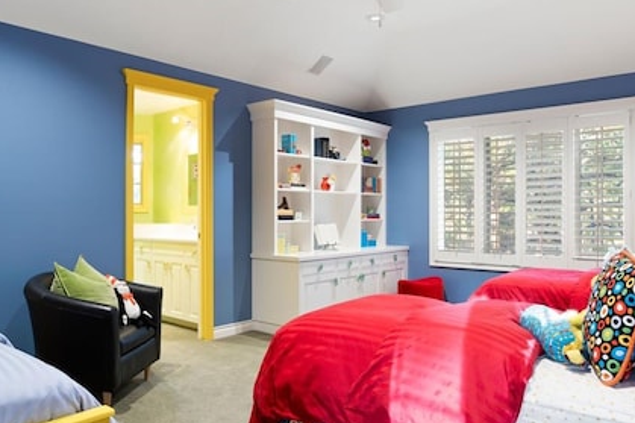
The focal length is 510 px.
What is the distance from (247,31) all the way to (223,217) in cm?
172

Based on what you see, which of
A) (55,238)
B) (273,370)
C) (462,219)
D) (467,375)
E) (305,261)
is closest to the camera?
(467,375)

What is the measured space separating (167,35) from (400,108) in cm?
313

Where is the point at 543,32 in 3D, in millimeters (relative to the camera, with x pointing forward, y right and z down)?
(4747, 2033, -1612)

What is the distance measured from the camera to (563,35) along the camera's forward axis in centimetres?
473

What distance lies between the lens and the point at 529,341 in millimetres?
2012

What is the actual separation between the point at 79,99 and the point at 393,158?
373 centimetres

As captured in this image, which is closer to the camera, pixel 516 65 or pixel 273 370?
pixel 273 370

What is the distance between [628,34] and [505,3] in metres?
1.11

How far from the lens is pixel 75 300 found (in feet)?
9.82

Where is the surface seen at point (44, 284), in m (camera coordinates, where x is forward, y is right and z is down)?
(3.34, -1.81, 0.48)

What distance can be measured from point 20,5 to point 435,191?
4427mm

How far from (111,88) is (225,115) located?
3.83 feet

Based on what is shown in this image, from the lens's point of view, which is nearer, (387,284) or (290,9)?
(290,9)

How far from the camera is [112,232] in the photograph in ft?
13.5

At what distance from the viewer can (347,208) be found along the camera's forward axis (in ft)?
19.9

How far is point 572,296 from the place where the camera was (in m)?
3.48

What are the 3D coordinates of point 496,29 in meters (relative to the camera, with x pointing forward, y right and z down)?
(4.84, 1.65, -1.68)

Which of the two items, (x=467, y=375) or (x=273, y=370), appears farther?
(x=273, y=370)

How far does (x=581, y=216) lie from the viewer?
5136 mm

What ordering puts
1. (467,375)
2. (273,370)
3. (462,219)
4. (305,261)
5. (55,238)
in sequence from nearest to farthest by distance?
(467,375) → (273,370) → (55,238) → (305,261) → (462,219)

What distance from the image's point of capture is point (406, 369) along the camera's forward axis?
195 centimetres

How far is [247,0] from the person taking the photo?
4.06 m
